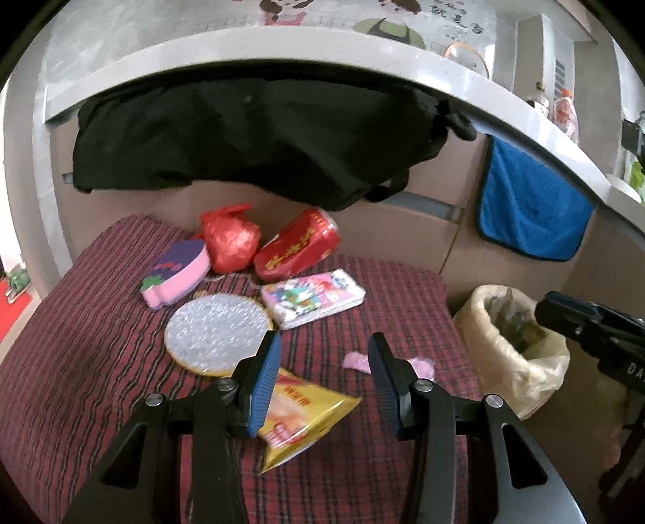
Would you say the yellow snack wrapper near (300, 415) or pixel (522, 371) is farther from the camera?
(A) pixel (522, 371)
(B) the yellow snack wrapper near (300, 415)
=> A
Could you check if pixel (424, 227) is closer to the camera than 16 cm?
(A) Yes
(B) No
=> B
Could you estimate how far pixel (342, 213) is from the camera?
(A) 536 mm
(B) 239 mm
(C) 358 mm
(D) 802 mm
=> C
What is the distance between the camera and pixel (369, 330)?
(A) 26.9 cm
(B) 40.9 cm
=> A
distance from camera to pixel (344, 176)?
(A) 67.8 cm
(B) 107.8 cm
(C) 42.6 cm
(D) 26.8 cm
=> D
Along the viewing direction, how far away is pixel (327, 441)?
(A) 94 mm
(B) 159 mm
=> B
